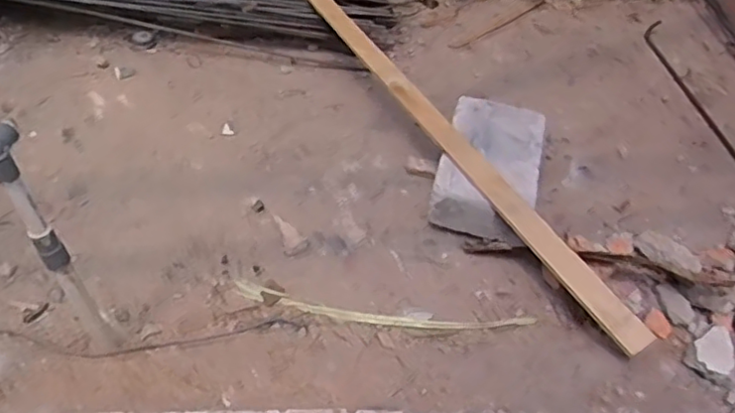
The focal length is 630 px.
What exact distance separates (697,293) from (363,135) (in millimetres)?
765

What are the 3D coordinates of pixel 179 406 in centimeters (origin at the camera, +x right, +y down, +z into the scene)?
(-28.2, 29.9, 98.4)

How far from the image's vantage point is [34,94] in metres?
1.548

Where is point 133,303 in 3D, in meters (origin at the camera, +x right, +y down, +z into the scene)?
(-0.421, 0.173, 1.175)

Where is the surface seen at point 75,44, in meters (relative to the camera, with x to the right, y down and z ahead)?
(-0.762, -0.427, 1.671)

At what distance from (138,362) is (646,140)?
3.765ft

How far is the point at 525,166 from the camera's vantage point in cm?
122.0

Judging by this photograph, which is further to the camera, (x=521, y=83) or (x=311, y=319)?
(x=521, y=83)

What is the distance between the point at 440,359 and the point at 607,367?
264 mm

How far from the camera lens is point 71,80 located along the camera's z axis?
159.1 cm

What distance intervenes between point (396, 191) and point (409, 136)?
176mm

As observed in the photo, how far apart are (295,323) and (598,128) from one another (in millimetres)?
844

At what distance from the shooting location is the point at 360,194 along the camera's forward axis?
1335 mm

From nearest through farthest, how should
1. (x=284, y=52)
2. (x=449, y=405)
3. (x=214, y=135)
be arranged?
(x=449, y=405)
(x=214, y=135)
(x=284, y=52)

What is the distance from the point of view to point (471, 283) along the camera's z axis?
1.174 m

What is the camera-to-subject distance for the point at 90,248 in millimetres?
1265

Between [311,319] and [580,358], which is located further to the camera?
[311,319]

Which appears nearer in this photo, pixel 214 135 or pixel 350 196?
pixel 350 196

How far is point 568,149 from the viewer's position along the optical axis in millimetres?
1406

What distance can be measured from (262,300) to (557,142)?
0.750 metres

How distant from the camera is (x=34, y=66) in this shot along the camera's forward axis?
1.612 metres

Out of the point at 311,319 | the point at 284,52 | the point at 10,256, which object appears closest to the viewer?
the point at 311,319

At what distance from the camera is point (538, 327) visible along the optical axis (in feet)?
3.565
